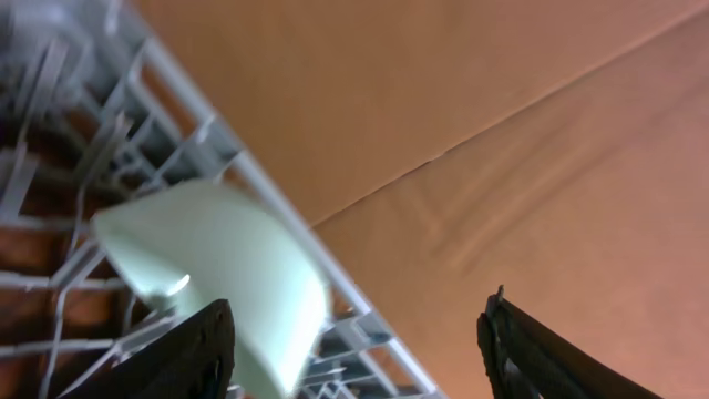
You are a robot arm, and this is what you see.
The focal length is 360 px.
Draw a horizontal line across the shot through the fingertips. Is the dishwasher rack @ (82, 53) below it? No.
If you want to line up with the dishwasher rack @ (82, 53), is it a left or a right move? From what I can see, left.
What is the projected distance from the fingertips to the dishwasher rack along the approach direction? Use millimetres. Around 208 mm to go.
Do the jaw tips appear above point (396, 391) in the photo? Yes.
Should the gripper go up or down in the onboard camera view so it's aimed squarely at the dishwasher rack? Move the hand up.
